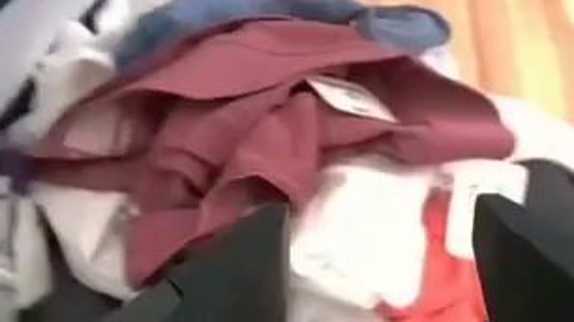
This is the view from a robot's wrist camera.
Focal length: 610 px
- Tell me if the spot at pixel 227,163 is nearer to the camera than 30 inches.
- yes
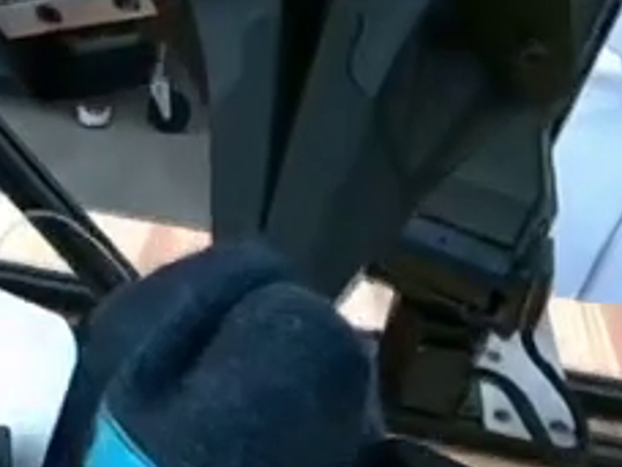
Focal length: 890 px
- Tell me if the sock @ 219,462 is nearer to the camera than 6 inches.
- yes
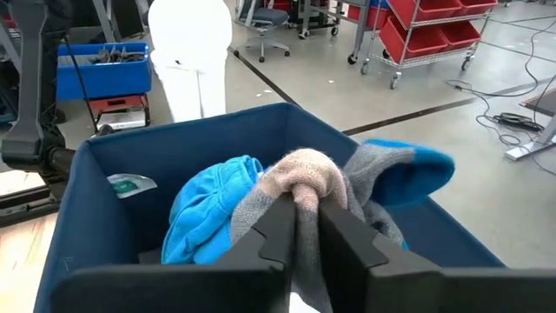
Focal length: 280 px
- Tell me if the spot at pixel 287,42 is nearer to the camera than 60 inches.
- no
